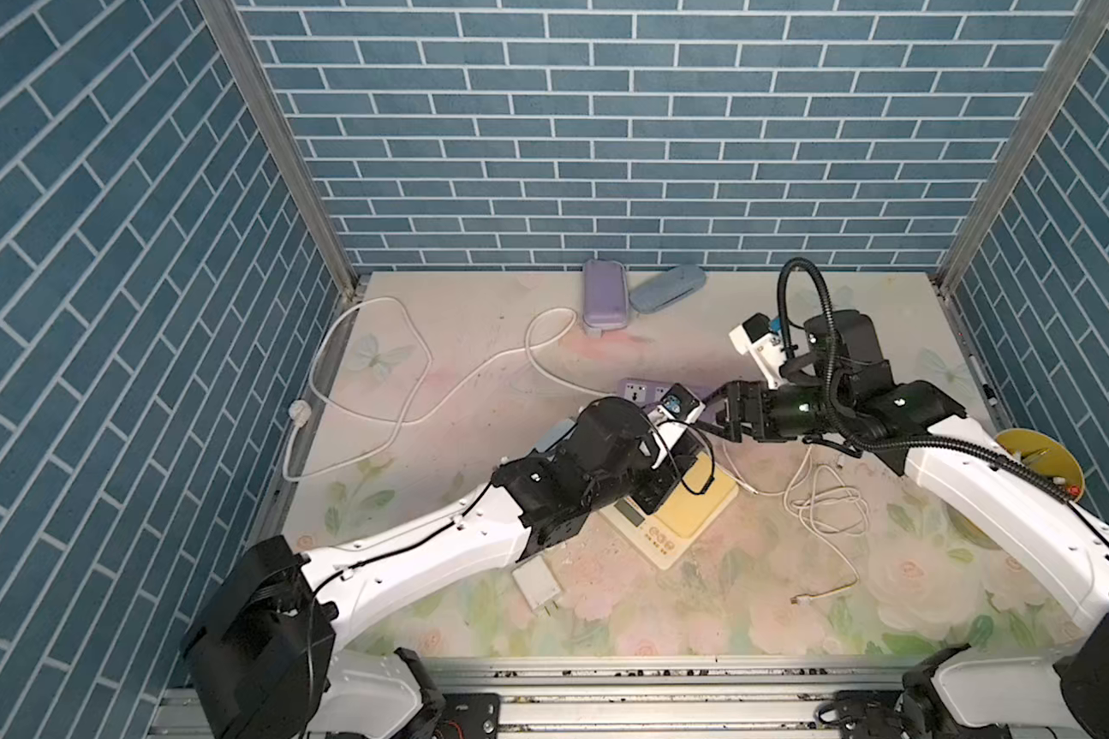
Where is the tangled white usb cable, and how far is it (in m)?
(831, 506), 0.931 m
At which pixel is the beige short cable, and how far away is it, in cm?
(849, 586), 86.0 cm
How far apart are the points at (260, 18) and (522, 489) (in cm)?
78.0
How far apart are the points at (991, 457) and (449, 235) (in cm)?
96.8
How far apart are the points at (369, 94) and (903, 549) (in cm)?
105.0
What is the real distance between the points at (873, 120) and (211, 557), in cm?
117.5
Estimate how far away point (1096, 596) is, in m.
0.431
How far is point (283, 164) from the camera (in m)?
1.036
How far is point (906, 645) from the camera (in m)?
0.817
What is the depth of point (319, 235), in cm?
116.6
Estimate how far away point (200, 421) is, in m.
0.839
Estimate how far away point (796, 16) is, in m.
0.883
